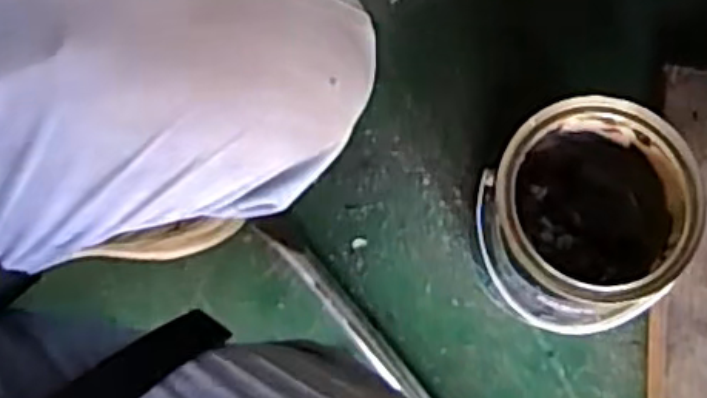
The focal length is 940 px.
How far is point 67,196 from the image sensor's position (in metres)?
0.489

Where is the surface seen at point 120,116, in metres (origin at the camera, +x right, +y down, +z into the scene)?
(-0.110, -0.039, 0.452)

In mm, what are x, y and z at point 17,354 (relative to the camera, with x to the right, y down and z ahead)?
(-194, 89, 551)

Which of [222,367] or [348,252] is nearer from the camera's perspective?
[222,367]

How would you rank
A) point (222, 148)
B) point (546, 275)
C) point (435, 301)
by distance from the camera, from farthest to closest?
point (435, 301)
point (546, 275)
point (222, 148)

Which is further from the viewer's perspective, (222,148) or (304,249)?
(304,249)

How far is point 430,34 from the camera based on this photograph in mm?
905

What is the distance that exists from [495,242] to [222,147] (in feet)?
1.152

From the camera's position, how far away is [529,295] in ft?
2.480

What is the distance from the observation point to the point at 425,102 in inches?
34.93

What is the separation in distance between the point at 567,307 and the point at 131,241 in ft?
1.205

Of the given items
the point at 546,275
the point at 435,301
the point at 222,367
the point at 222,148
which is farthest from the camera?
the point at 435,301

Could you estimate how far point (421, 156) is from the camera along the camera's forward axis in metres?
0.870

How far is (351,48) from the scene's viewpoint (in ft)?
1.511

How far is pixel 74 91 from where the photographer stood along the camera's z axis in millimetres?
448

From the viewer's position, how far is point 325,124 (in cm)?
46.4

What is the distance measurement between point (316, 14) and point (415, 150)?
430 millimetres

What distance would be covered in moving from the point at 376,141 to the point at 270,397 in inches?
14.16

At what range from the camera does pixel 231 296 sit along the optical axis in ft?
2.727

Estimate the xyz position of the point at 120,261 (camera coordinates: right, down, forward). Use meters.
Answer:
(-0.207, 0.056, 0.846)

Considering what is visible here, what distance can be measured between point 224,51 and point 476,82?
0.489 m

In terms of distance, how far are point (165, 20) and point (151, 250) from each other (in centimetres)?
40.5

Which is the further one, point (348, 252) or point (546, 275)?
point (348, 252)
